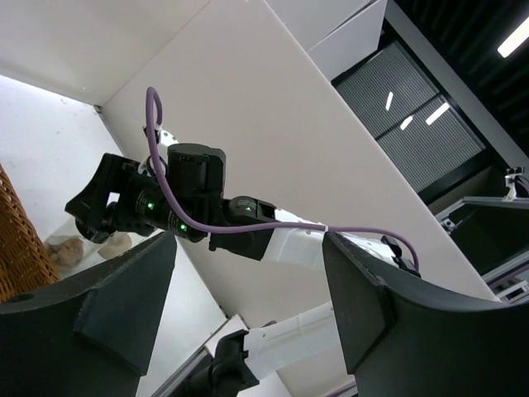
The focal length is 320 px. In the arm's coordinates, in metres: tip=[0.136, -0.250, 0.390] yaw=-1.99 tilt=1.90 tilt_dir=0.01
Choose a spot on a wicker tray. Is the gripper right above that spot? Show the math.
Wicker tray: pixel (28, 269)
Where the gripper would land: below the picture
Error right in the picture ≈ -0.067 m
Error up in the picture ≈ 0.232 m
Picture right, in the arm's axes = (cos(yaw), sin(yaw)) = (cos(-1.99), sin(-1.99)) = (-0.407, -0.913)
Picture up, in the arm's axes = (-sin(yaw), cos(yaw)) = (0.913, -0.407)
Move = error right * picture right + error up * picture up = -0.067 * (-0.407, -0.913) + 0.232 * (0.913, -0.407) = (0.239, -0.033) m
Goal = tip + move = (0.136, -0.250) + (0.239, -0.033) = (0.375, -0.283) m
Length of the move = sqrt(0.239^2 + (-0.033)^2) = 0.241 m
Lined up (within 0.02 m)? 0.241 >= 0.02, so no
